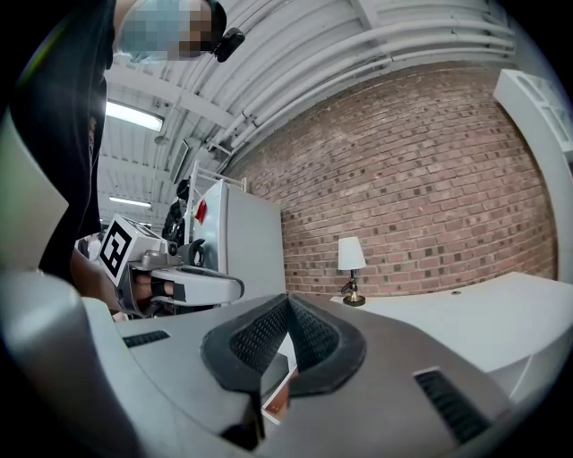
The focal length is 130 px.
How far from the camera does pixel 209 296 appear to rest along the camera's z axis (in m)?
0.124

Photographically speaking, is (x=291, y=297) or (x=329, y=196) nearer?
(x=291, y=297)

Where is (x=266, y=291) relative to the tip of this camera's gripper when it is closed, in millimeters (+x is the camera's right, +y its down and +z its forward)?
(-133, 406, 783)

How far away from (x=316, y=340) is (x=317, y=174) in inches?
45.41

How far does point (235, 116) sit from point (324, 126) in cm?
137.8

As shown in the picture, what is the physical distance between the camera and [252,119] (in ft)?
4.711

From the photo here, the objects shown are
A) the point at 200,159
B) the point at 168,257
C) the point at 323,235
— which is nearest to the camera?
the point at 168,257

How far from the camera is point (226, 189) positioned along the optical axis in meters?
0.777

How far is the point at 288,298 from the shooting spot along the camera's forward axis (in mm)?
104

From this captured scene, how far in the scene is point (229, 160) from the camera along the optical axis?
2.072 metres

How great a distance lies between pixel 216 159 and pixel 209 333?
251.5cm

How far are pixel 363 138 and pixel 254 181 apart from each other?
4.145ft

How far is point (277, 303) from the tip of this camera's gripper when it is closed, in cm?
1.4

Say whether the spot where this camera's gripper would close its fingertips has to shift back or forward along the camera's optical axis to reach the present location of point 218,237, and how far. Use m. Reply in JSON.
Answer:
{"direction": "forward", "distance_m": 0.585}

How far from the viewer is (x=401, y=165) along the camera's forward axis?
67.7 centimetres

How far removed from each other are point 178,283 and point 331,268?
94.2 cm

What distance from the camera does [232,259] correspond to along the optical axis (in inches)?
28.98

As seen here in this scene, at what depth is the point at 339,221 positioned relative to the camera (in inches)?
36.15

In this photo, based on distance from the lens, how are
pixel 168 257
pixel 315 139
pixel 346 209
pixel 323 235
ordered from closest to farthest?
pixel 168 257 < pixel 346 209 < pixel 323 235 < pixel 315 139

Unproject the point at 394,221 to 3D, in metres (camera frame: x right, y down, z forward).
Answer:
(0.663, -0.031, 0.692)

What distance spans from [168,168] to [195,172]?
2.288m

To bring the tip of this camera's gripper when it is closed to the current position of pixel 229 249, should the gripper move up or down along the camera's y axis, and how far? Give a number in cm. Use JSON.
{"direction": "down", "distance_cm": 7.8}

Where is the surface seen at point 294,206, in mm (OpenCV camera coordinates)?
(71, -181, 1185)

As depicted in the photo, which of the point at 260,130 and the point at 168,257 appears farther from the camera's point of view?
the point at 260,130

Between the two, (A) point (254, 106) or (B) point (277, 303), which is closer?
(B) point (277, 303)

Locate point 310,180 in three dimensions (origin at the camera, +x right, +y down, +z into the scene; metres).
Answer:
(0.208, -0.400, 1.113)

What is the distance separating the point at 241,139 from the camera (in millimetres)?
1564
